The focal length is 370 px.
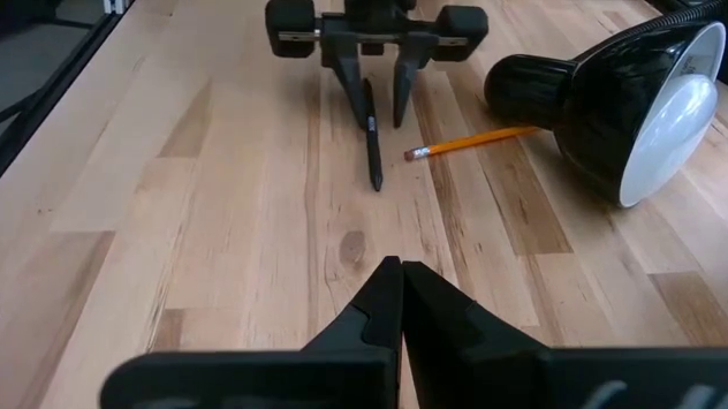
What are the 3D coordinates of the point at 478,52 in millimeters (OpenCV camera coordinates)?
(133, -176, 430)

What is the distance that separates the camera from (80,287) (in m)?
0.22

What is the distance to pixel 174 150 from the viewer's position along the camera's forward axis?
0.30 metres

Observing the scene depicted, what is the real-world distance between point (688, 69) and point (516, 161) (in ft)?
0.41

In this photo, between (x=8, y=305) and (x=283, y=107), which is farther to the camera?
(x=283, y=107)

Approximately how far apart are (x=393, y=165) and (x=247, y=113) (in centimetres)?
14.1

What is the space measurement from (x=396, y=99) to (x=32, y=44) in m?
0.38

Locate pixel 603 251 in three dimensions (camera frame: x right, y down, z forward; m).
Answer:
(0.168, 0.033, 0.258)

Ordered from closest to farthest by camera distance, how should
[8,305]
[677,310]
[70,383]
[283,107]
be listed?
[70,383] → [8,305] → [677,310] → [283,107]

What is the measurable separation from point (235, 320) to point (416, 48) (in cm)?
24.4

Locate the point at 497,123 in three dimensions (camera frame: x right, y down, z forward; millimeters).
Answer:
(123, -75, 344)

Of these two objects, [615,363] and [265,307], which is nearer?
[615,363]

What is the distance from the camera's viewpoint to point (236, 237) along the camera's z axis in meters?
0.25

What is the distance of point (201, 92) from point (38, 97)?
0.446 feet

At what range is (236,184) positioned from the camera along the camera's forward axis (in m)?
0.28

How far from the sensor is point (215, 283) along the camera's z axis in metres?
0.23

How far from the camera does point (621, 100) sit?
233 millimetres

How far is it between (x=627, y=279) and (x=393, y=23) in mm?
256

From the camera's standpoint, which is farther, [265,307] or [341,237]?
[341,237]

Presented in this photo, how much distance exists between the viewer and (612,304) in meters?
0.23

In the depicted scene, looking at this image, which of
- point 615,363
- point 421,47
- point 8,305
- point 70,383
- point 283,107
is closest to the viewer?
point 615,363

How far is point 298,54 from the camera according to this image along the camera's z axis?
32.4cm

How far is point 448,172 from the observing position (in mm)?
300
